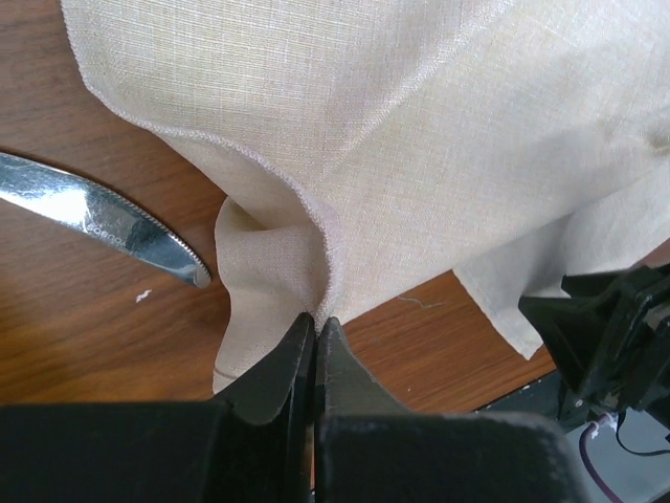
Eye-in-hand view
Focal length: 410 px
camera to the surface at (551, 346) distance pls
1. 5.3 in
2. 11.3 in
2. 11.3 in

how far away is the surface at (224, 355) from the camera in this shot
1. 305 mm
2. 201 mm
2. 201 mm

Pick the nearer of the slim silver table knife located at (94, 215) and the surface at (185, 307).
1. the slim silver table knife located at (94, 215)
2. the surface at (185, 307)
1. the slim silver table knife located at (94, 215)

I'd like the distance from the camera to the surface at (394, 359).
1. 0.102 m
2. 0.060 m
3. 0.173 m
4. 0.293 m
4. 0.293 m

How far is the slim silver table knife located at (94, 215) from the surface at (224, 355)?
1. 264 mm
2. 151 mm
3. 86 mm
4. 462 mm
3. 86 mm

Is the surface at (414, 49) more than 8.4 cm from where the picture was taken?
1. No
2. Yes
2. Yes

